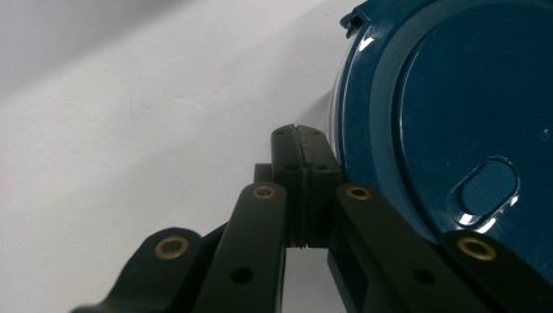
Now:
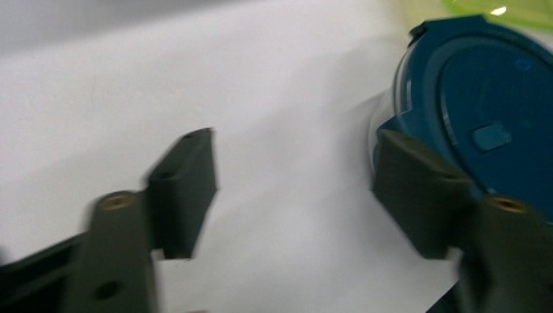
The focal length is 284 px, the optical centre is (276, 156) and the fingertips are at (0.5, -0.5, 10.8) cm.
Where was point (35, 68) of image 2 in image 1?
[66, 93]
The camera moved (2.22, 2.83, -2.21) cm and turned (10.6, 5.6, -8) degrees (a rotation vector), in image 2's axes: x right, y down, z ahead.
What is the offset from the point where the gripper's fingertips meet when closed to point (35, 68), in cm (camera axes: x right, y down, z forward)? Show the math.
Same point in image 1: (66, 93)
Lens distortion: small
Corrected for the turn = (66, 93) rotated by (-10.6, -5.6, 8) degrees = (36, 112)
Disparity in y = 112 - 68 = 44 px
Pixels from centre = 112 - 156 = -44 px
Depth = (focal length * move down - pixels from centre * move ahead) / disparity = (284 * 2.83 - (-44) * (-2.21)) / 44 = (803.72 - 97.24) / 44 = 706.48 / 44 = 16.1 cm
Right of the camera ~ -13.8 cm
Down from the camera ~ -5.1 cm
From the fingertips = (right, down, depth) - fingertips = (-13.8, -5.1, 16.1) - (0.5, -0.5, 10.8) = (-14.3, -4.6, 5.3) cm
If I closed now, would that point be between the fingertips? no
